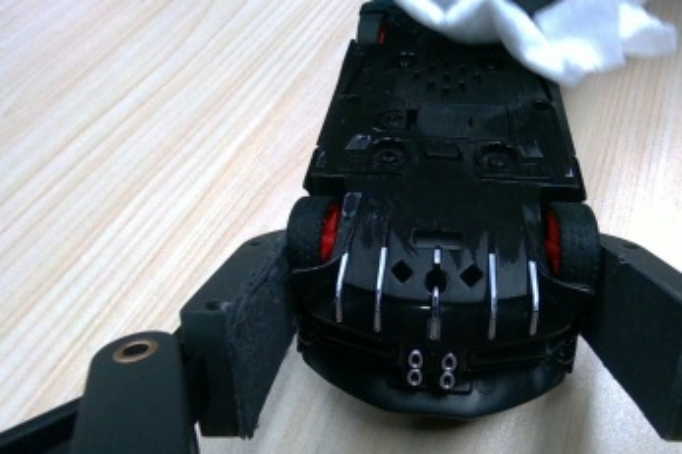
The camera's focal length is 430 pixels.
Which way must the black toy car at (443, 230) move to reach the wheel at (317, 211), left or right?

left

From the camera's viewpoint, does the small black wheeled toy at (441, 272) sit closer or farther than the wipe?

closer

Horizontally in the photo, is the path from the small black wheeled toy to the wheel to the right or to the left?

left

